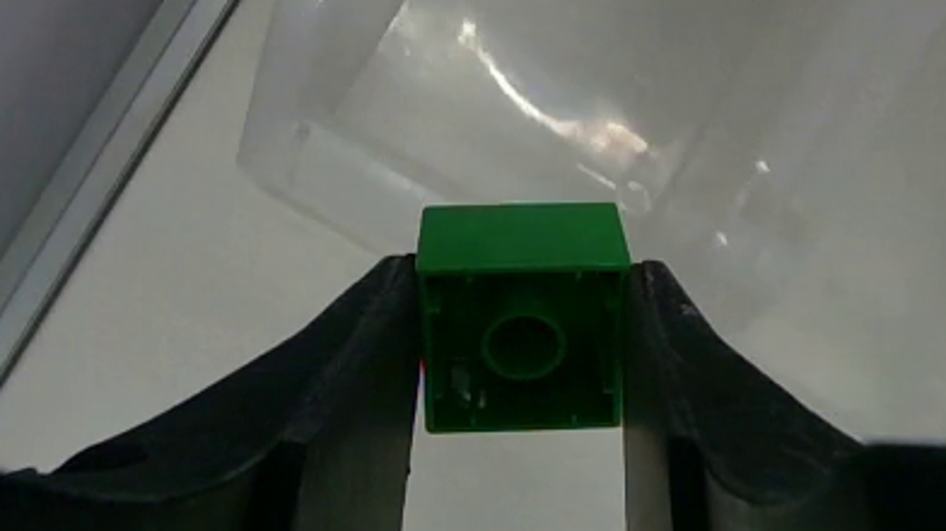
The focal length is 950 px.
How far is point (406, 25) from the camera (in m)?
0.294
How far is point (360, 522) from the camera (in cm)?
10.4
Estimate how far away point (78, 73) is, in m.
0.295
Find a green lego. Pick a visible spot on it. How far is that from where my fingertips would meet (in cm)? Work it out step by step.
Where the fingertips would meet: at (512, 284), depth ~ 14.9 cm
Green lego: at (522, 283), depth ~ 13.0 cm
Forward = object depth - fingertip depth = 13.0 - 14.9 = -1.9 cm
Right of the fingertips ~ 0.2 cm
Down from the fingertips ~ -0.2 cm
Straight-line distance = sqrt(forward**2 + right**2 + down**2) = sqrt((-1.9)**2 + 0.2**2 + (-0.2)**2) = 1.9 cm
